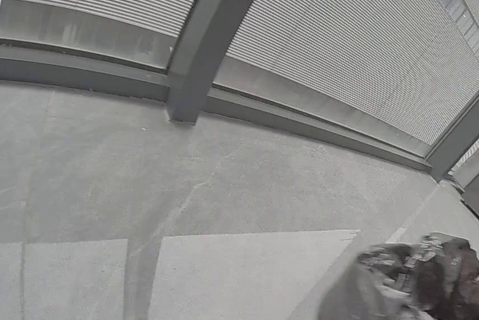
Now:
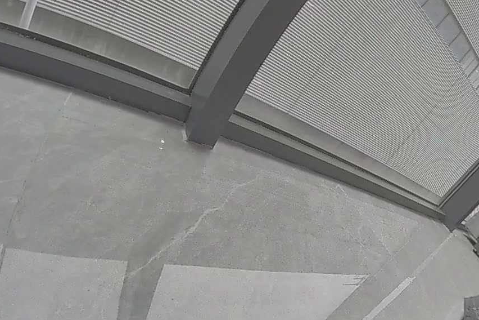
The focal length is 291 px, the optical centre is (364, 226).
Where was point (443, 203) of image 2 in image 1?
[429, 154]
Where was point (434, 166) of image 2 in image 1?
[422, 116]
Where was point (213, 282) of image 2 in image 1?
[208, 250]
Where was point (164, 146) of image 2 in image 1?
[149, 129]
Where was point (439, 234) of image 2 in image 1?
[426, 186]
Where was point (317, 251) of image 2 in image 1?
[302, 212]
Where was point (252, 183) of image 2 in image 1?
[236, 154]
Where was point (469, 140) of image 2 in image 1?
[451, 91]
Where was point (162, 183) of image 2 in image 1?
[153, 165]
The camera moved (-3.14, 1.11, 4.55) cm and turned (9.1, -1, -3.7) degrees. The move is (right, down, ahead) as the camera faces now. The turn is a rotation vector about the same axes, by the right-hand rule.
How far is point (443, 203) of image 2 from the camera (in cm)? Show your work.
Same point in image 1: (429, 154)
Lens distortion: small
Corrected for the turn = (429, 154) rotated by (-9.1, 1, 3.7) degrees = (436, 206)
Shift in x = 436 - 443 = -7 px, too small to triangulate
Depth ≈ 178.8 cm
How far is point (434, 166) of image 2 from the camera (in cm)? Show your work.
Same point in image 1: (422, 116)
Lens distortion: small
Corrected for the turn = (422, 116) rotated by (-9.1, 1, 3.7) degrees = (430, 170)
Shift in x = 430 - 434 = -4 px, too small to triangulate
Depth ≈ 145.6 cm
